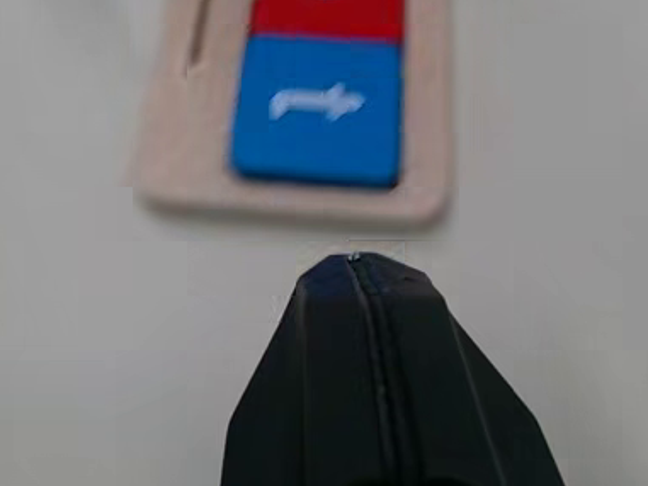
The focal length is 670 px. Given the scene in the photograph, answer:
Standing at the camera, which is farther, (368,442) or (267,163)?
(267,163)

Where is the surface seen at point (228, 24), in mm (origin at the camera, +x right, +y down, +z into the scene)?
(-23, -53, 160)

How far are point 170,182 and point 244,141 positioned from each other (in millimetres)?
19

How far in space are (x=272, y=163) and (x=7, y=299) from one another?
0.065m

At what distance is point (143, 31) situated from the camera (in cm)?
16.5

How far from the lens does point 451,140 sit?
0.497 ft

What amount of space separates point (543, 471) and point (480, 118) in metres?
0.109

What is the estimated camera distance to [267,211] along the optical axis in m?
0.147

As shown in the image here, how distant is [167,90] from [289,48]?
3.1 cm

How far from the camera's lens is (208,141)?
15.2cm

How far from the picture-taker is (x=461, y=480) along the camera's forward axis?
60 mm

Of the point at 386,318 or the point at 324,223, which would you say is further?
the point at 324,223

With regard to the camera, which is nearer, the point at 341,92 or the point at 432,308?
the point at 432,308

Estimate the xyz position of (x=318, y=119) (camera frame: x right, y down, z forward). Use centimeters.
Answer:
(-0.1, -2.7, 14.8)

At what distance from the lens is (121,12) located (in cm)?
16.7

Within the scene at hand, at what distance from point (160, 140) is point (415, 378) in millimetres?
105

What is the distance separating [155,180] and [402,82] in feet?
0.199

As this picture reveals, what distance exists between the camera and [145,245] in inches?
5.74

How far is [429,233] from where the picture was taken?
147mm

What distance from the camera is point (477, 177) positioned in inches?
6.07

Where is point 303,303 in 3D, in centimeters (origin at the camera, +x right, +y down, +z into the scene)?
(-0.2, 0.7, 7.8)
